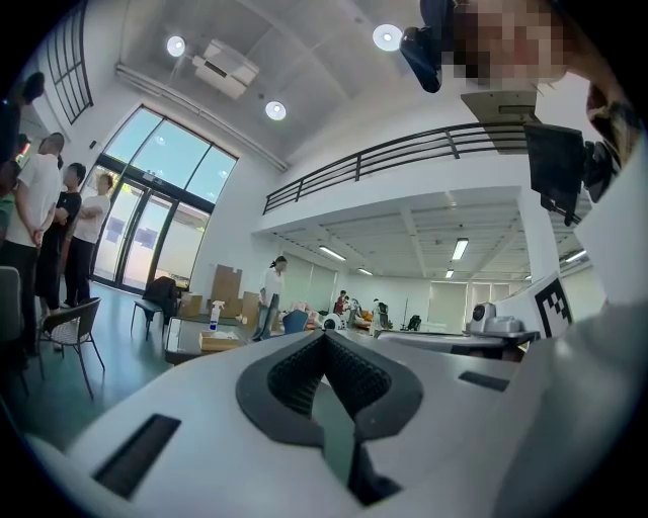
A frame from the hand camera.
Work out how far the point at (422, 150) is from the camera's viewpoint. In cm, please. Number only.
178.2
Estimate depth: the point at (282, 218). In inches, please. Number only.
122.3
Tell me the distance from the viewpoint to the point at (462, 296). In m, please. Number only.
4.469
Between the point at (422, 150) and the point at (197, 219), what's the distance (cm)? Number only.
487.0
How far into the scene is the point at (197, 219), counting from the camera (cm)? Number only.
315.4
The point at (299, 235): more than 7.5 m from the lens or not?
No
